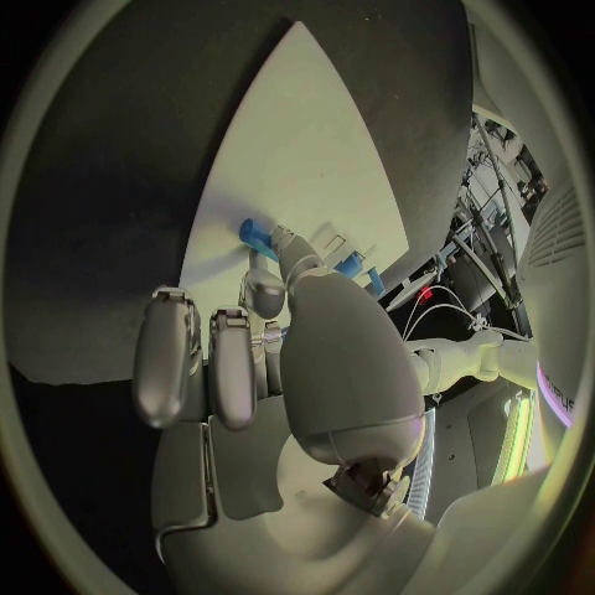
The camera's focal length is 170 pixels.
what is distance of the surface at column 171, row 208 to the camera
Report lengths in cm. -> That's 8.1 cm.
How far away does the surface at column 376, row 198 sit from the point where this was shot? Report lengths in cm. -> Its depth is about 14.8 cm.
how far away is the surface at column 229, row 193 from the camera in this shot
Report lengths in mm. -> 91 mm or so.
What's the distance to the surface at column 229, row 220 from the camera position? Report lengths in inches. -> Roughly 4.2 in from the viewpoint.
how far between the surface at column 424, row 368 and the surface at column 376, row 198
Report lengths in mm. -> Estimated: 337 mm.
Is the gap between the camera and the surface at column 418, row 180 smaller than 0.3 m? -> Yep
